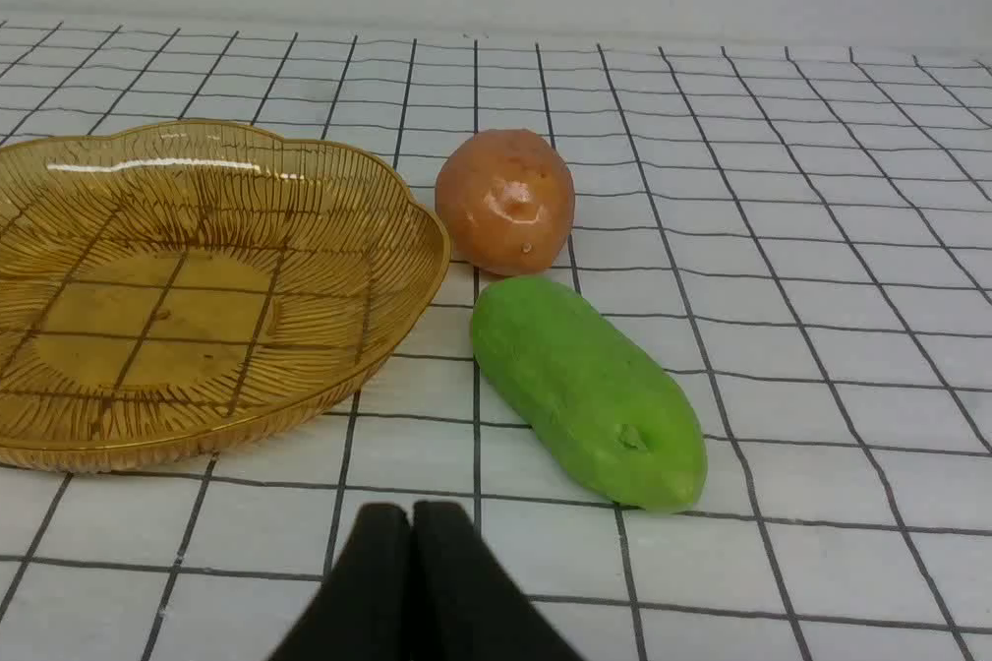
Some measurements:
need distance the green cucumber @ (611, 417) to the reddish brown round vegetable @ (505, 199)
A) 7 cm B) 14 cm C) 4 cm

B

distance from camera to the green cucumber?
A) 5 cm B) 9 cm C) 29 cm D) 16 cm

C

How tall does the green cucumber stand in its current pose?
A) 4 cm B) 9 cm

A

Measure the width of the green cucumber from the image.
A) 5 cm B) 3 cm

A

